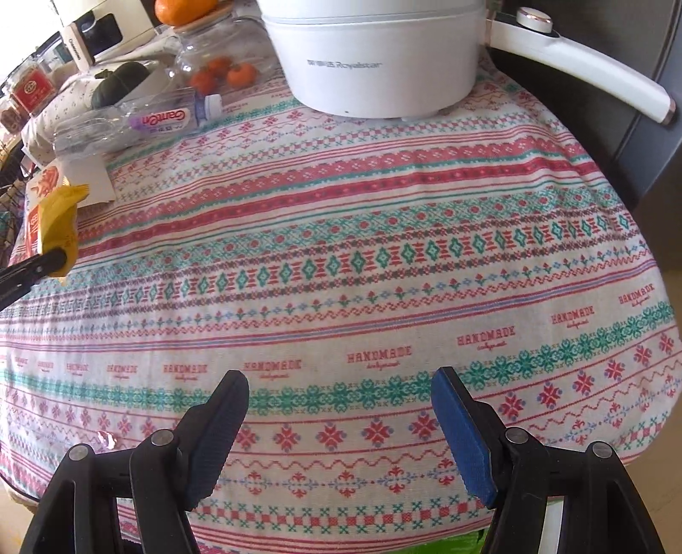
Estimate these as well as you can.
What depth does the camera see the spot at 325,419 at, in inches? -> 6.4 in.
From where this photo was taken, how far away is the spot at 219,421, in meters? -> 0.080 m from the camera.
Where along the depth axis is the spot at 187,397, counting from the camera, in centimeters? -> Estimated at 17.8 cm.
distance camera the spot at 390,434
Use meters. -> 0.154 m, roughly.
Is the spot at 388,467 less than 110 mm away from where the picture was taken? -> Nope
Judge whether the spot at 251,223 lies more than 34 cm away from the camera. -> Nope
